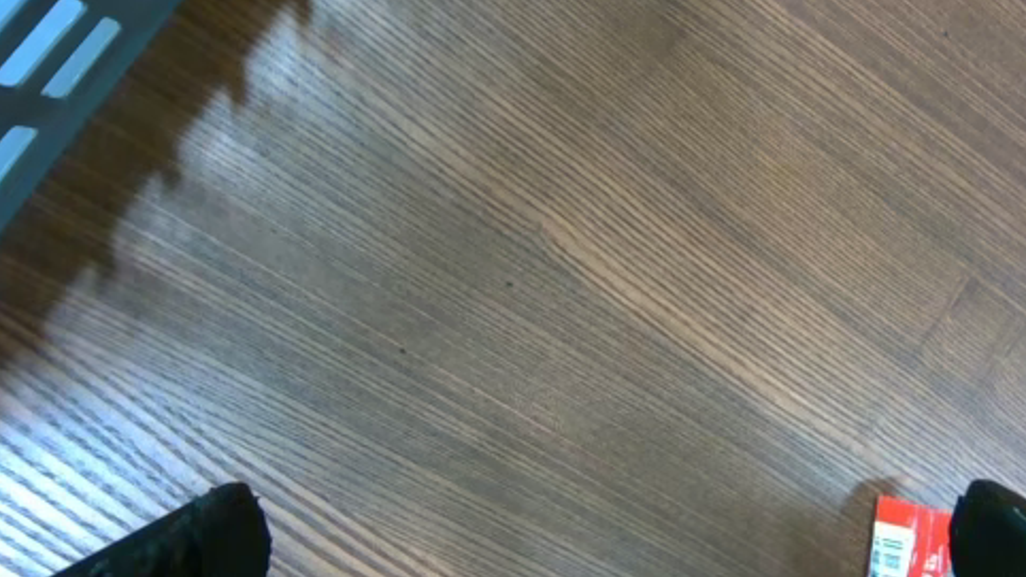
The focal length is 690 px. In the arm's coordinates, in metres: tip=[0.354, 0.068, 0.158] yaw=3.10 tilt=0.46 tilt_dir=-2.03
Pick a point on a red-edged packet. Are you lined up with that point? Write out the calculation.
Red-edged packet: at (905, 573)
Spot straight below the gripper: (522, 349)
Offset right in the image ≈ 0.167 m
Offset up in the image ≈ -0.103 m
Image right, in the arm's axes = (cos(yaw), sin(yaw)) = (cos(3.10), sin(3.10)) = (-0.999, 0.042)
Image up, in the arm's axes = (-sin(yaw), cos(yaw)) = (-0.042, -0.999)
Move = offset right × image right + offset up × image up = 0.167 × (-0.999, 0.042) + (-0.103) × (-0.042, -0.999) = (-0.163, 0.110) m
Target = tip + move = (0.354, 0.068) + (-0.163, 0.110) = (0.191, 0.178) m
Length of the move = √((-0.163)² + 0.110²) = 0.197 m
Lined up (within 0.02 m)? 0.197 ≥ 0.02, so no
